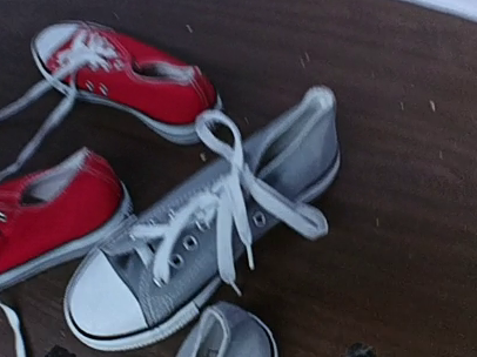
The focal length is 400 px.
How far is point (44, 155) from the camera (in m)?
0.39
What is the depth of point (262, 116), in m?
0.37
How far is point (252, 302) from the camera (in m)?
0.28
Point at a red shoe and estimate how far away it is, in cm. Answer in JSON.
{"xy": [141, 80], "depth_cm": 33.7}
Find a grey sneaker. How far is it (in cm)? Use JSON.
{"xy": [146, 283], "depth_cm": 25.6}
